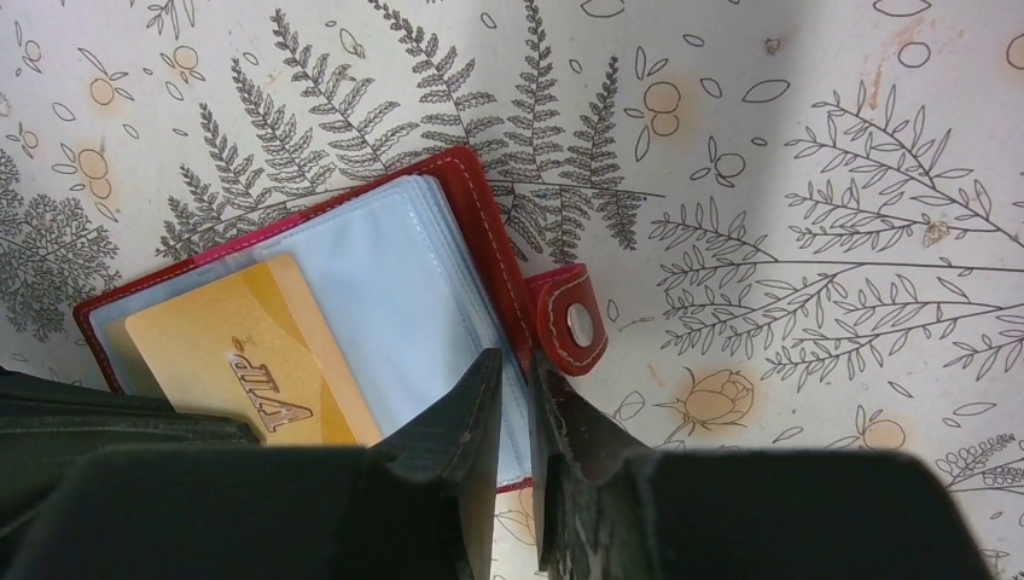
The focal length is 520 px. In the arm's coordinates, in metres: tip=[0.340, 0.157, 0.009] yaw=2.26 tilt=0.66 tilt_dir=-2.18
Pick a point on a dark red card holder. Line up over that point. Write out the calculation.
Dark red card holder: pixel (531, 301)
Going straight down, the gripper lands at: (514, 359)
Gap right in the picture ≈ 0.005 m
Gap up in the picture ≈ 0.017 m
Picture right, in the arm's axes = (cos(yaw), sin(yaw)) = (cos(2.26), sin(2.26)) = (-0.636, 0.772)
Picture up, in the arm's axes = (-sin(yaw), cos(yaw)) = (-0.772, -0.636)
Move = gap right × picture right + gap up × picture up = 0.005 × (-0.636, 0.772) + 0.017 × (-0.772, -0.636) = (-0.016, -0.007) m
Target = tip + move = (0.340, 0.157) + (-0.016, -0.007) = (0.324, 0.150) m
Length of the move = √((-0.016)² + (-0.007)²) = 0.017 m
Already lined up (within 0.02 m)? 0.017 < 0.02, so yes
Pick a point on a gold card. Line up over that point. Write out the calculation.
Gold card: pixel (236, 344)
Going straight down, the gripper lands at: (514, 359)
Gap right in the picture ≈ -0.087 m
Gap up in the picture ≈ 0.001 m
Picture right, in the arm's axes = (cos(yaw), sin(yaw)) = (cos(2.26), sin(2.26)) = (-0.636, 0.772)
Picture up, in the arm's axes = (-sin(yaw), cos(yaw)) = (-0.772, -0.636)
Move = gap right × picture right + gap up × picture up = -0.087 × (-0.636, 0.772) + 0.001 × (-0.772, -0.636) = (0.055, -0.068) m
Target = tip + move = (0.340, 0.157) + (0.055, -0.068) = (0.395, 0.089) m
Length of the move = √(0.055² + (-0.068)²) = 0.087 m
Already lined up (within 0.02 m)? 0.087 ≥ 0.02, so no
